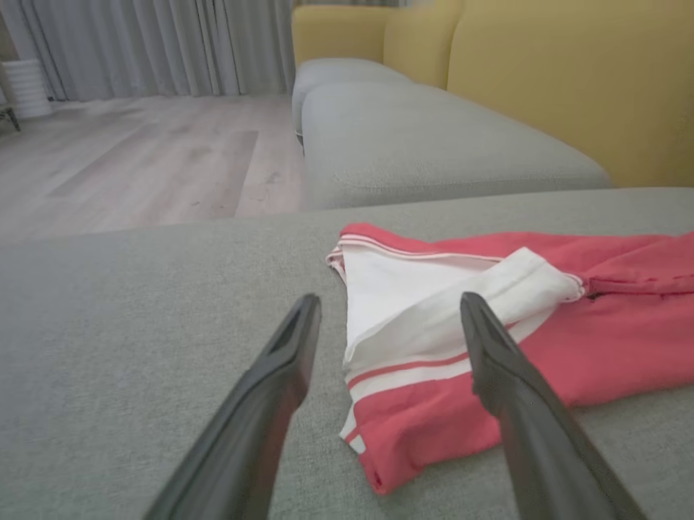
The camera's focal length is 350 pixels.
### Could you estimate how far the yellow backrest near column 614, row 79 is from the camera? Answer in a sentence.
The z-distance from the camera to the yellow backrest near column 614, row 79 is 2.1 ft.

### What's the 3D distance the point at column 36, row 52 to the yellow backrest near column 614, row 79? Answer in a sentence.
The yellow backrest near column 614, row 79 lies at a distance from the point at column 36, row 52 of about 13.3 ft.

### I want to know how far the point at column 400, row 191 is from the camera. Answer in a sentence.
The camera sees the point at column 400, row 191 at a depth of 1.8 ft.

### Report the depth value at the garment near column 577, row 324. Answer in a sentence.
The z-distance from the camera to the garment near column 577, row 324 is 0.6 ft.

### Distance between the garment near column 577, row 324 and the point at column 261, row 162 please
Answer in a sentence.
Going straight from the garment near column 577, row 324 to the point at column 261, row 162 covers 5.5 ft.

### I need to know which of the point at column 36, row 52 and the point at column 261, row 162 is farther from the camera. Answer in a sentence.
Comparing the point at column 36, row 52 with the point at column 261, row 162, the object at greater depth is the point at column 36, row 52.

